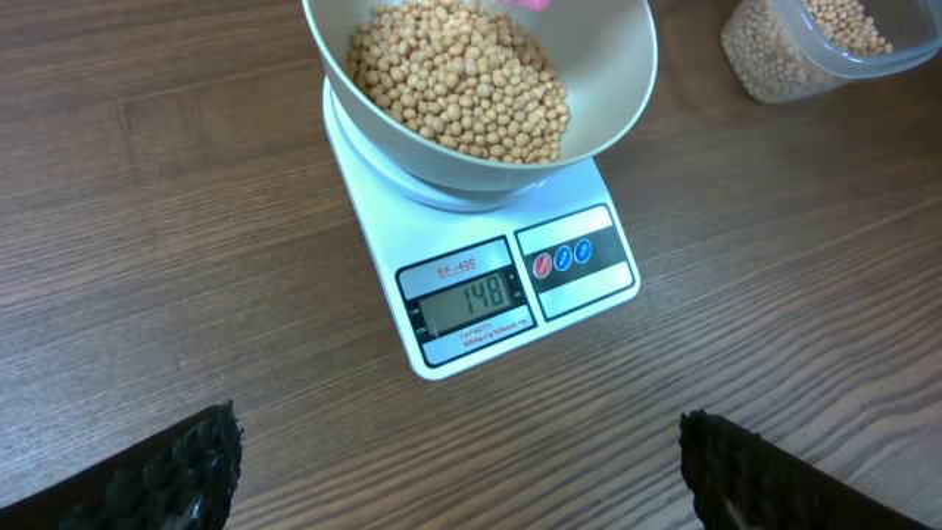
**Lining up with the white bowl at (596, 36) — what's the left/right and up/down move for the gripper?**
Just 0.070 m right and 0.071 m up.

**What is the Euclidean distance from the gripper fingertips to the display at (479, 296)?**
Estimated at 0.169 m.

**Going 0.1 m along the direction the fingers point: short of the white bowl at (596, 36) still?**
Yes.

**Must the jaws be moved left so they line up with the white scale at (505, 264)?**
No.

**If we only count the gripper's forward direction, how far is the white scale at (505, 264) from the fingertips?**
0.173 m more.

